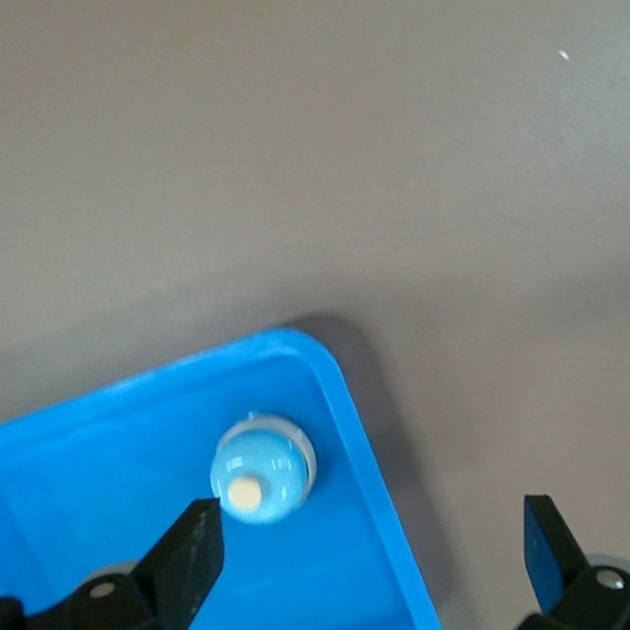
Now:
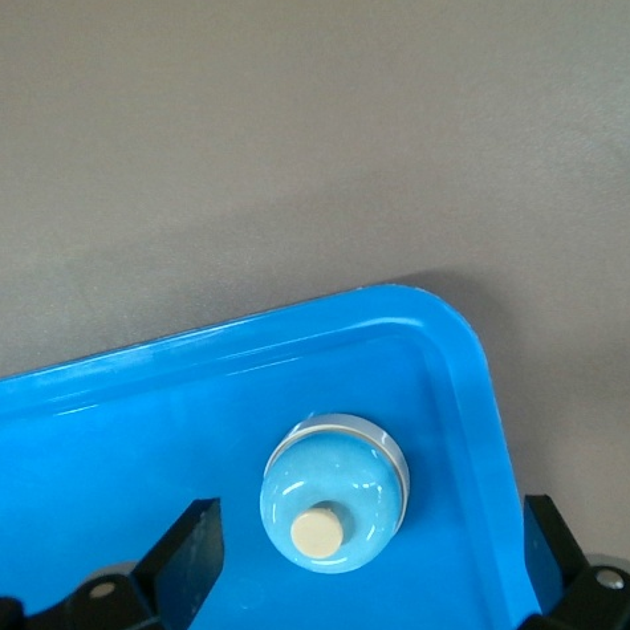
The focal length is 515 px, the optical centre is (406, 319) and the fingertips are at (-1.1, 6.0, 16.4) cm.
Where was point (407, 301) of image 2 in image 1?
[289, 339]
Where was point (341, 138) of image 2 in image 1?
[240, 230]
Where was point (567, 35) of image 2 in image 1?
[378, 152]
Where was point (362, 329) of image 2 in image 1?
[265, 359]
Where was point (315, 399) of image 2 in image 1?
[246, 405]
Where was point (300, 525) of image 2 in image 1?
[234, 489]
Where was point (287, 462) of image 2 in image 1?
[226, 449]
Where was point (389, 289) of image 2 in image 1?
[276, 332]
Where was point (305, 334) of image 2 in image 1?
[229, 364]
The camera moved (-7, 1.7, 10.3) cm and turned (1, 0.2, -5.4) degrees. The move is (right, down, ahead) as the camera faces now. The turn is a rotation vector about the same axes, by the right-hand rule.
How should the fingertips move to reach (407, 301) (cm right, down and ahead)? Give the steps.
Match in image 1: (289, 339)
Lens distortion: small
With the camera's turn undone = (289, 339) rotated by (-1, -0.2, 5.4) degrees = (285, 337)
Shift in x = 285 - 407 = -122 px
Pixels from centre = 285 - 406 = -121 px
Depth = (focal length * move right - pixels from centre * move ahead) / shift = (515 * (-7) - (-121) * 10.3) / (-122) = (-3605 - (-1246.3)) / (-122) = -2358.7 / (-122) = 19.3 cm
Right of the camera = (x - centre x) * depth / focal length = (407 - 406) * 19.3 / 515 = 0.0 cm
Down from the camera = (y - centre y) * depth / focal length = (301 - 319) * 19.3 / 515 = -0.7 cm
Offset = (right, down, depth) - fingertips = (0.0, -0.7, 19.3) - (-1.1, 6.0, 16.4) = (1.1, -6.7, 2.9) cm
Would closing now pinch that exact spot? no
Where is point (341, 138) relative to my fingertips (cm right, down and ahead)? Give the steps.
Match in image 1: (240, 230)
Lens distortion: small
With the camera's turn undone = (240, 230) rotated by (-1, -0.2, 5.4) degrees = (247, 224)
Shift in x = 247 - 341 = -94 px
Pixels from centre = 247 - 406 = -159 px
Depth = (focal length * move right - pixels from centre * move ahead) / shift = (515 * (-7) - (-159) * 10.3) / (-94) = (-3605 - (-1637.7)) / (-94) = -1967.3 / (-94) = 20.9 cm
Right of the camera = (x - centre x) * depth / focal length = (341 - 406) * 20.9 / 515 = -2.6 cm
Down from the camera = (y - centre y) * depth / focal length = (138 - 319) * 20.9 / 515 = -7.3 cm
Offset = (right, down, depth) - fingertips = (-2.6, -7.3, 20.9) - (-1.1, 6.0, 16.4) = (-1.5, -13.3, 4.5) cm
Would closing now pinch that exact spot? no
